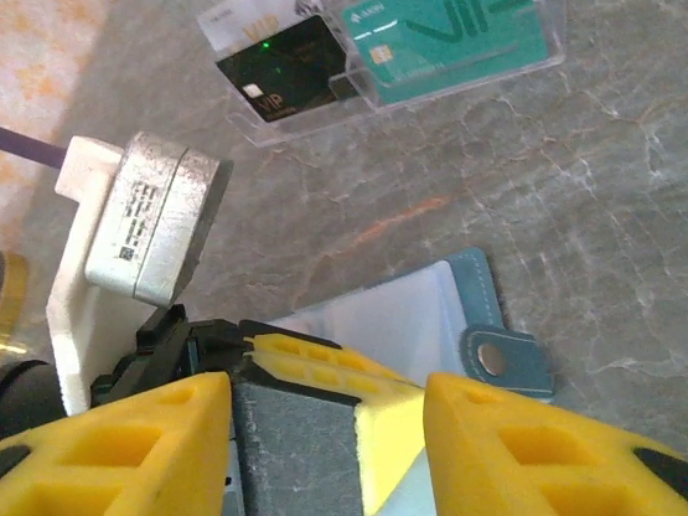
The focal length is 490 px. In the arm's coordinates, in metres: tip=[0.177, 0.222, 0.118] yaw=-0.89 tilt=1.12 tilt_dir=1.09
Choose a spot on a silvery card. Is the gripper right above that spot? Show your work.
Silvery card: pixel (262, 3)
Spot straight below the gripper: (527, 433)
Offset right in the picture ~ -0.079 m
Offset up in the picture ~ 0.221 m
Picture right, in the arm's axes = (cos(yaw), sin(yaw)) = (cos(-0.89), sin(-0.89)) = (0.629, -0.777)
Picture up, in the arm's axes = (-sin(yaw), cos(yaw)) = (0.777, 0.629)
Move = offset right * picture right + offset up * picture up = -0.079 * (0.629, -0.777) + 0.221 * (0.777, 0.629) = (0.122, 0.200) m
New position = tip + move = (0.177, 0.222) + (0.122, 0.200) = (0.299, 0.422) m
Distance to move = sqrt(0.122**2 + 0.200**2) = 0.234 m
Lined up (within 0.02 m)? 0.234 >= 0.02, so no
